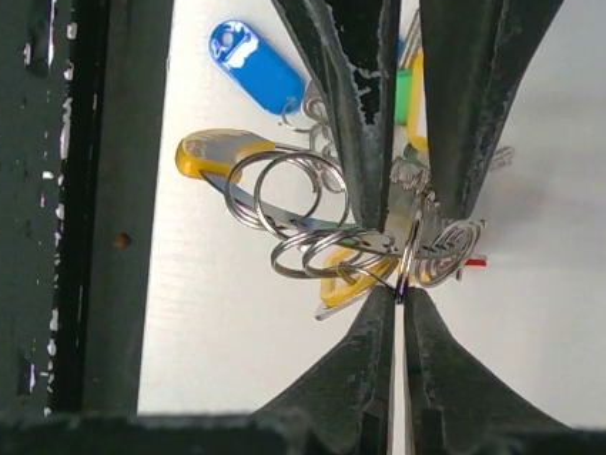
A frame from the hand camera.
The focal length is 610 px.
In this image, which is closer: point (67, 365) or point (566, 190)? point (566, 190)
distance from camera to point (492, 355)? (Unit: centimeters) No need to be exact. 29
Could you estimate how far the blue-headed key seen at (253, 64) is from the camera? (Unit: centimeters) No need to be exact. 28
Distance of point (566, 190) relative to the blue-headed key seen at (253, 64)? (Unit: centimeters) No need to be exact. 16
